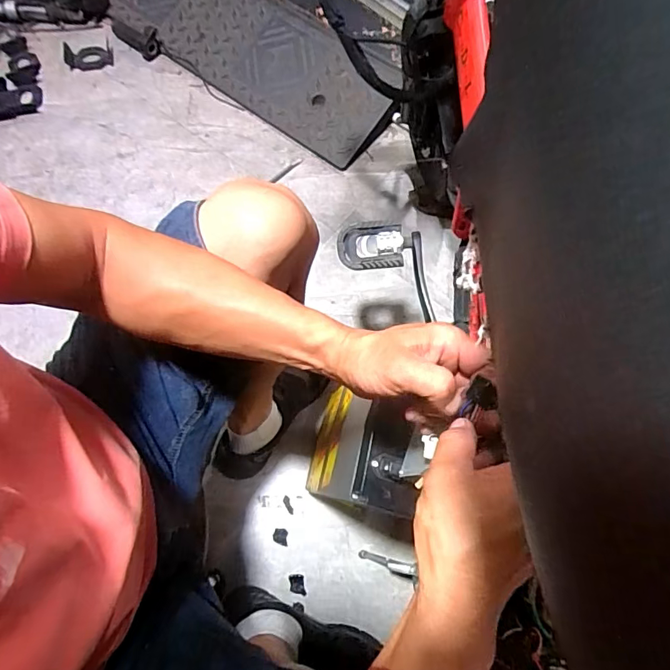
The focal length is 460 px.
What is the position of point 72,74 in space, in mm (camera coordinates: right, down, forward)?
(-626, -621, 1098)

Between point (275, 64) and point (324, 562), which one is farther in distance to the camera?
point (275, 64)

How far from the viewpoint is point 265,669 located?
1.307 ft

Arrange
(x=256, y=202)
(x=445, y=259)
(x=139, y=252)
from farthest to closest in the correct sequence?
(x=445, y=259) > (x=256, y=202) > (x=139, y=252)

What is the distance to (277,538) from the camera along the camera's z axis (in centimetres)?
77.9

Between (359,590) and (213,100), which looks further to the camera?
(213,100)

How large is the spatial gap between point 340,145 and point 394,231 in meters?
0.451

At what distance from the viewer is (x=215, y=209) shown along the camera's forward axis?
1.492ft

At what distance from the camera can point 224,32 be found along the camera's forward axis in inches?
42.96

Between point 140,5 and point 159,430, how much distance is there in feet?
3.883

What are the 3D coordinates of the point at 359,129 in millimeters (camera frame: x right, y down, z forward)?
(53, -449, 1005)

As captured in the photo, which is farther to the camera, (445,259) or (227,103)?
(227,103)

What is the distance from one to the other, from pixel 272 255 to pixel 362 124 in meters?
0.689

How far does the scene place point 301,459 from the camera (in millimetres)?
821

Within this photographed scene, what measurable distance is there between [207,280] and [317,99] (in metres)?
0.805

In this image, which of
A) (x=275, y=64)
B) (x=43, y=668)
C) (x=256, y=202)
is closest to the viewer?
(x=43, y=668)

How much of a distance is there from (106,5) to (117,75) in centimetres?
18.1

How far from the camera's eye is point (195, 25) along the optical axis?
3.619 ft

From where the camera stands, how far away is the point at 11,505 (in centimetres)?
27.6

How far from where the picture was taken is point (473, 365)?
1.172 feet

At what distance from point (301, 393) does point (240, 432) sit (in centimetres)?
13.2

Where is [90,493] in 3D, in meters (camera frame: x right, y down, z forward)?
(-0.188, 0.122, 0.354)

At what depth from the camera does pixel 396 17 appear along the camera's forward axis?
1068mm
